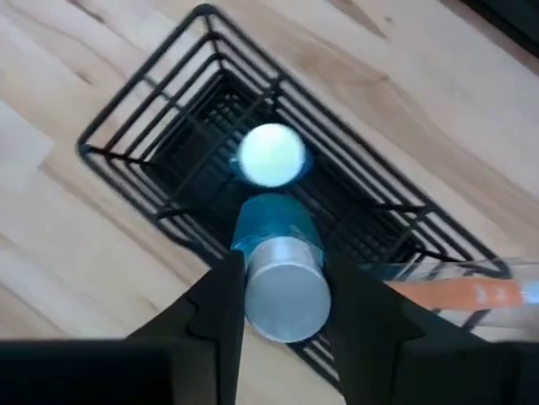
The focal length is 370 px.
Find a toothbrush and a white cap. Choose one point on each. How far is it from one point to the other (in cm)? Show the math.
Toothbrush: at (464, 293), depth ≈ 12.5 cm
White cap: at (272, 150), depth ≈ 13.0 cm
Offset across the image ≈ 8.3 cm
Depth offset = 13.0 - 12.5 = 0.5 cm
Straight-line distance = sqrt(offset across the image^2 + depth offset^2) = sqrt(8.3^2 + 0.5^2) = 8.3 cm
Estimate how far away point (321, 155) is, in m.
0.228
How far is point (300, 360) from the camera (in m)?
0.233
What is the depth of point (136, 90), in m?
0.234
